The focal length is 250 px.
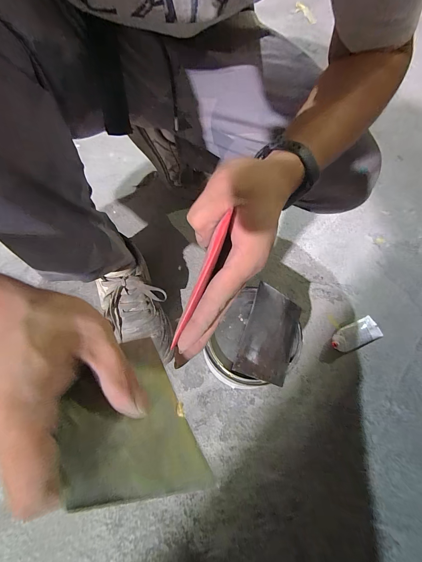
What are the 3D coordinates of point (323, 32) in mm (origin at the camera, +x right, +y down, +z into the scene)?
(415, -905, 958)

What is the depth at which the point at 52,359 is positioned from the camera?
137mm

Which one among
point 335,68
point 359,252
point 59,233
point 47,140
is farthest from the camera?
point 359,252

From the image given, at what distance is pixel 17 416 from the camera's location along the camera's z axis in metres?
0.121

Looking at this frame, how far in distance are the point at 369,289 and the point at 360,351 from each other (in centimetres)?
14.0

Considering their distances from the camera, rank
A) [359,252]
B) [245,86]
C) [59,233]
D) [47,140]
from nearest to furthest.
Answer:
[47,140] → [59,233] → [245,86] → [359,252]

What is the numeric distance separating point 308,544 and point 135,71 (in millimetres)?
668

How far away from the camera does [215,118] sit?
353 mm

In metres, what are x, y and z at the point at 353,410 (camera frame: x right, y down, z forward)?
(0.255, 0.232, 0.432)

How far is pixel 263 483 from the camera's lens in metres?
0.377

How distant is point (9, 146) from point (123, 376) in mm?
179

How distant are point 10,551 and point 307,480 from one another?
433 millimetres

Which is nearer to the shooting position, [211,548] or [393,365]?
[211,548]

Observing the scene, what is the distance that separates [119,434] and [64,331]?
6.9 cm

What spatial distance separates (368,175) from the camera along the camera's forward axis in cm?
35.0

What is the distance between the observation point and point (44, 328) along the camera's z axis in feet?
0.473

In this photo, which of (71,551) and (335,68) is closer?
(335,68)

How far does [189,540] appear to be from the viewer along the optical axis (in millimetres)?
347

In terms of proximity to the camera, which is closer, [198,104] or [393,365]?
[198,104]

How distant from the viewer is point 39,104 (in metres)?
0.199

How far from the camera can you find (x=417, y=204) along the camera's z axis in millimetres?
620

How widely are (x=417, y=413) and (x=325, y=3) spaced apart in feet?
4.315

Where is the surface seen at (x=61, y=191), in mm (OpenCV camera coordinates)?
(-138, -82, 247)
